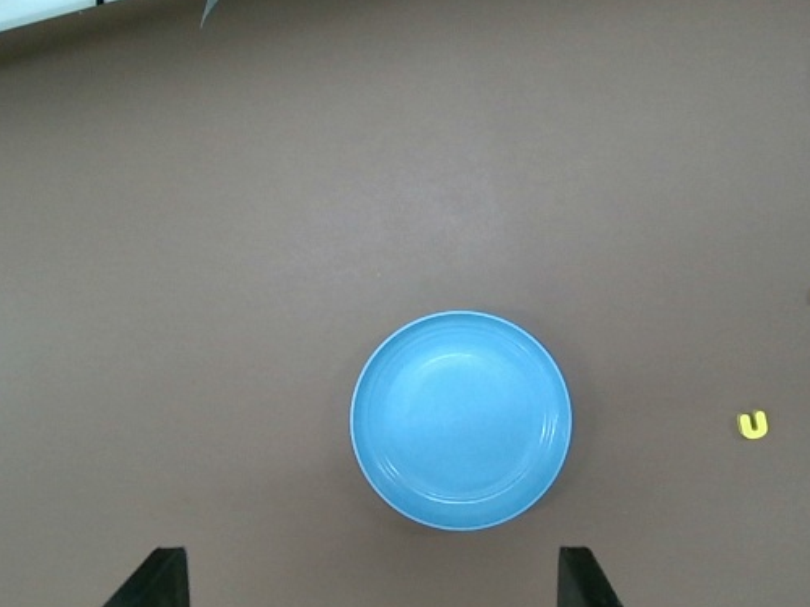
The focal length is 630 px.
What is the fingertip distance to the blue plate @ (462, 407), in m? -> 0.415
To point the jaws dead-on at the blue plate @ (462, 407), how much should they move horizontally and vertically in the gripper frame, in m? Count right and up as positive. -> [0.053, -0.049]
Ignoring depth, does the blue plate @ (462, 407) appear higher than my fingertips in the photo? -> yes
